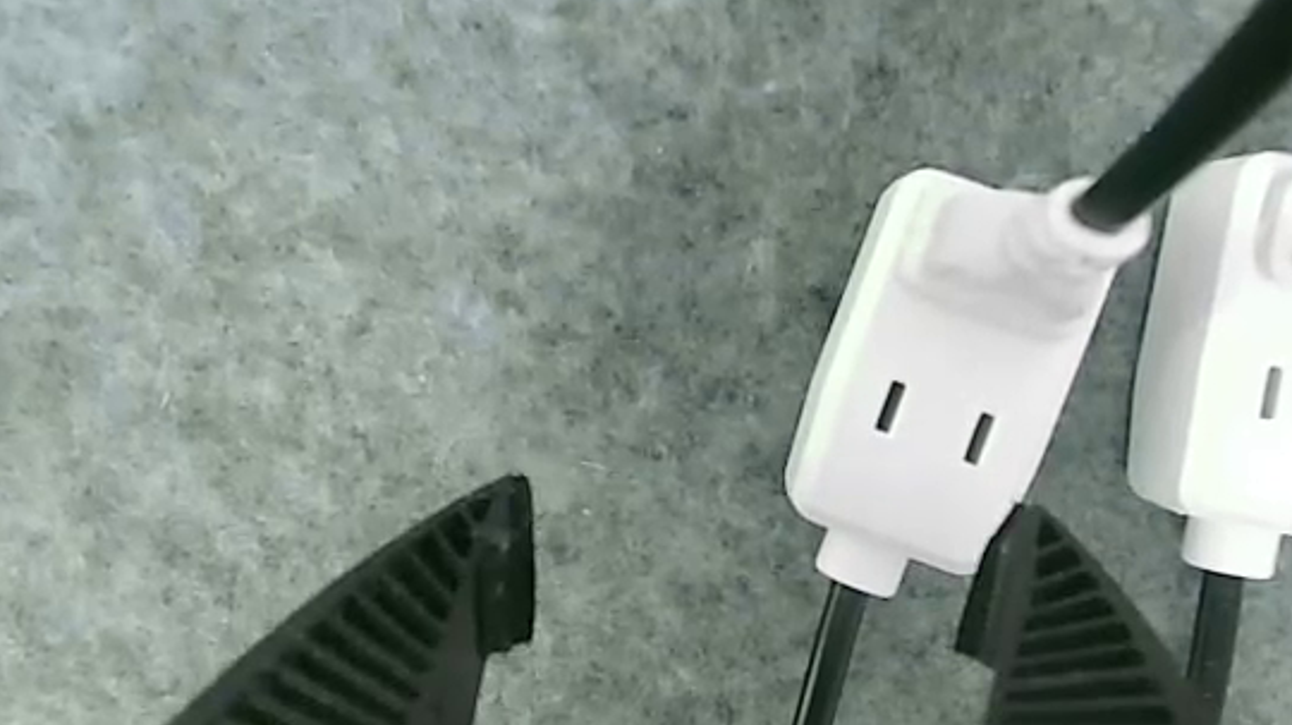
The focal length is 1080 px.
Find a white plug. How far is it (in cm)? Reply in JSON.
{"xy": [1008, 247], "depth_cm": 11.8}
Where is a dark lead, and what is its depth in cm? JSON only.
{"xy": [1247, 34], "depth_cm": 7.3}
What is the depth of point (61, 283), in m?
0.161
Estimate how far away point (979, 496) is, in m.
0.142
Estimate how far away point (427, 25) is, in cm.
15.9
